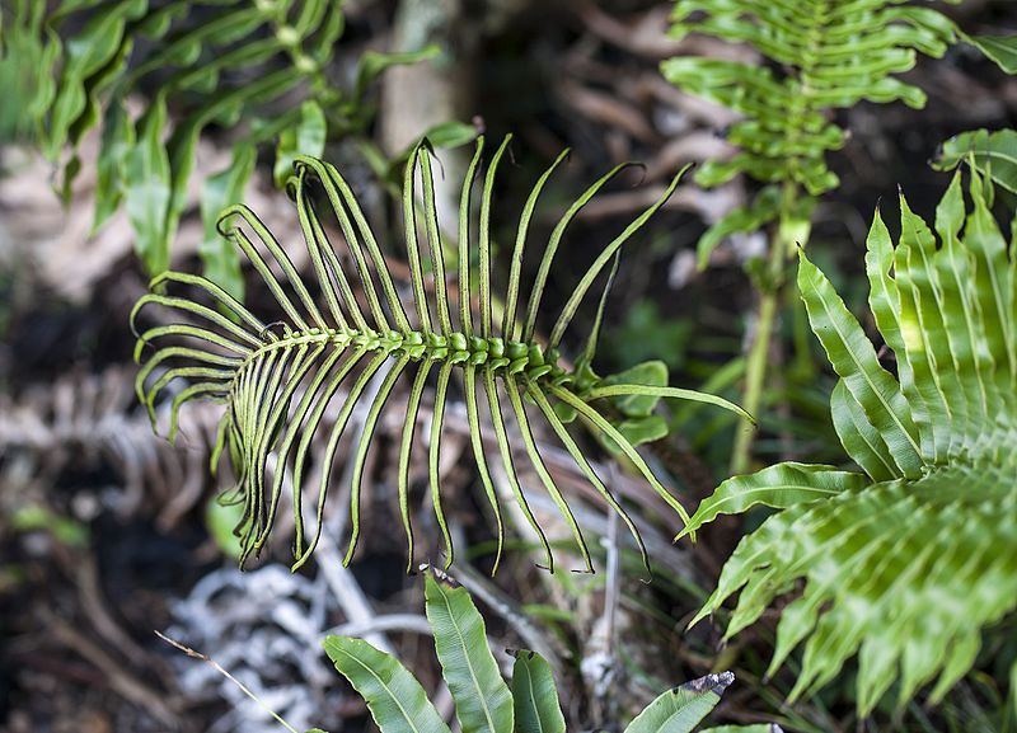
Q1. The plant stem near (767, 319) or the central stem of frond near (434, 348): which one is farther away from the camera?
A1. The plant stem

